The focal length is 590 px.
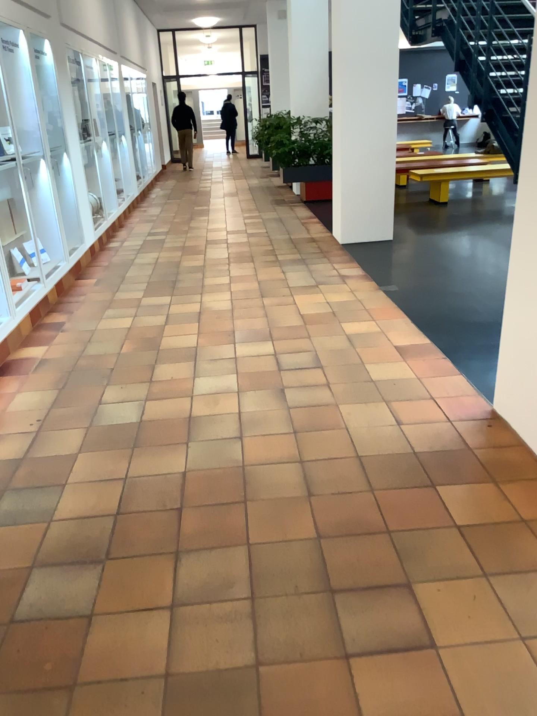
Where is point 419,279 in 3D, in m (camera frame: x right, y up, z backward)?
(1.25, 0.58, -4.86)

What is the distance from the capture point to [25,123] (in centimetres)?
458

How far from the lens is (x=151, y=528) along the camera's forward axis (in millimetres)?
2209

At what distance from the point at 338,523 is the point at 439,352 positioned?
171 cm

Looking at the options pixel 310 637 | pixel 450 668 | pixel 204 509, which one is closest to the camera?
pixel 450 668

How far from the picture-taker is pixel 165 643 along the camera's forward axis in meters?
1.73

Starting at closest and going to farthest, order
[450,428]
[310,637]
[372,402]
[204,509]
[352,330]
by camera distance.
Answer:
[310,637] < [204,509] < [450,428] < [372,402] < [352,330]

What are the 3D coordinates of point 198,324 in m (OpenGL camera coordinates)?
(-0.49, 0.18, -4.23)

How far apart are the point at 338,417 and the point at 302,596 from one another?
3.85 feet

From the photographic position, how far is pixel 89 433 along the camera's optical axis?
289 cm

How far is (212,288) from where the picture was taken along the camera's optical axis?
16.3 ft

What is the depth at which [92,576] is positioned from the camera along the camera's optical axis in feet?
6.57

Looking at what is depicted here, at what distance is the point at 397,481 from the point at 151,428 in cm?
121

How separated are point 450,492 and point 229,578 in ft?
3.06

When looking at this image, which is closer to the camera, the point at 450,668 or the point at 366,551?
the point at 450,668

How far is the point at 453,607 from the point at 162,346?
2.56m

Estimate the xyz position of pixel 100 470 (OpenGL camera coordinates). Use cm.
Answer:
(-73, -52, -259)

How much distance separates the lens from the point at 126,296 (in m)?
4.91

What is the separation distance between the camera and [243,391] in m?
3.23

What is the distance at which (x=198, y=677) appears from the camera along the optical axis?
1611 mm

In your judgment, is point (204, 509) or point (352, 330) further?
point (352, 330)

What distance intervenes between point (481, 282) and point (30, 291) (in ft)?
11.5

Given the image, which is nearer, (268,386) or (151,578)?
(151,578)
